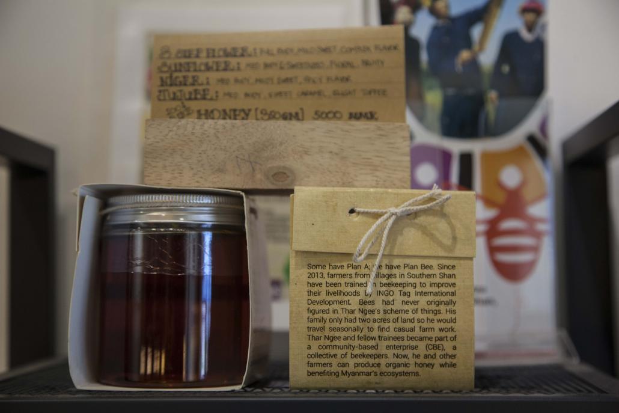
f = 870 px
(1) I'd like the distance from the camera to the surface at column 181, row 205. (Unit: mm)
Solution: I'd say 405 millimetres.
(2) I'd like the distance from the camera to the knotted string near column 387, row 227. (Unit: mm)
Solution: I'd say 390 millimetres.
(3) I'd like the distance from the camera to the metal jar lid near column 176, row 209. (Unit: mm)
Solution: I'd say 405 millimetres.
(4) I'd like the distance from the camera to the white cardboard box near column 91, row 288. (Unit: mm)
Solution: I'd say 420 millimetres.
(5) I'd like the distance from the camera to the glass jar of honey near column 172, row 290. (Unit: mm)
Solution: I'd say 399 millimetres.
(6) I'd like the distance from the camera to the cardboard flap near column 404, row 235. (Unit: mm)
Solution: I'd say 395 millimetres.
